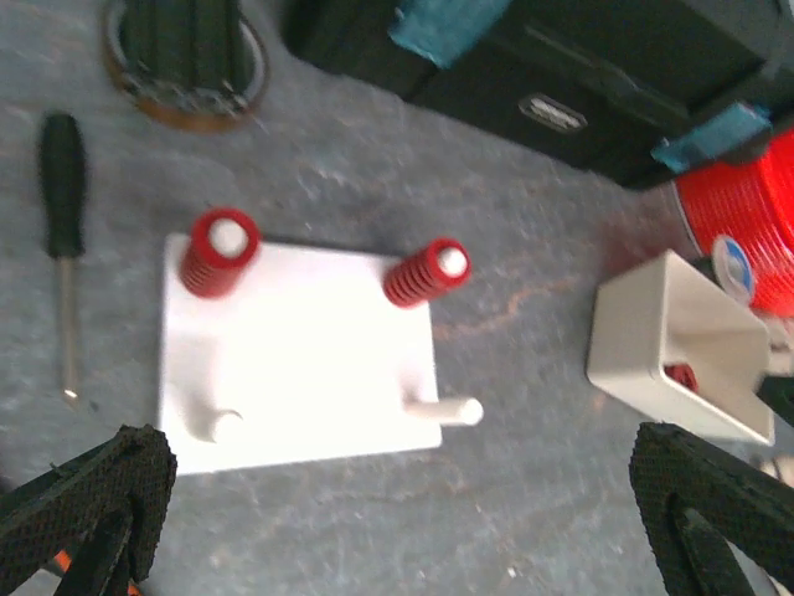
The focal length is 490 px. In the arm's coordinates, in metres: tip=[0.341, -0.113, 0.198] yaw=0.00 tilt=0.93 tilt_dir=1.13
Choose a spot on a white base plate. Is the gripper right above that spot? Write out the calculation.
White base plate: at (307, 350)
Where the gripper would land: (249, 492)
Error right in the picture ≈ 0.020 m
Error up in the picture ≈ 0.075 m
Picture right, in the arm's axes = (cos(yaw), sin(yaw)) = (cos(0.00), sin(0.00)) = (1.000, 0.000)
Picture up, in the arm's axes = (-sin(yaw), cos(yaw)) = (0.000, 1.000)
Move = error right × picture right + error up × picture up = 0.020 × (1.000, 0.000) + 0.075 × (0.000, 1.000) = (0.020, 0.075) m
Goal = tip + move = (0.341, -0.113) + (0.020, 0.075) = (0.361, -0.038) m
Length of the move = √(0.020² + 0.075²) = 0.078 m
Lined up (within 0.02 m)? 0.078 ≥ 0.02, so no
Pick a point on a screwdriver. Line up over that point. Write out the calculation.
Screwdriver: at (62, 154)
Where the gripper would land: (249, 492)
Error right in the picture ≈ -0.113 m
Error up in the picture ≈ 0.150 m
Picture right, in the arm's axes = (cos(yaw), sin(yaw)) = (cos(0.00), sin(0.00)) = (1.000, 0.000)
Picture up, in the arm's axes = (-sin(yaw), cos(yaw)) = (0.000, 1.000)
Move = error right × picture right + error up × picture up = -0.113 × (1.000, 0.000) + 0.150 × (0.000, 1.000) = (-0.113, 0.150) m
Goal = tip + move = (0.341, -0.113) + (-0.113, 0.150) = (0.228, 0.037) m
Length of the move = √((-0.113)² + 0.150²) = 0.188 m
Lined up before the move (within 0.02 m)? 0.188 ≥ 0.02, so no
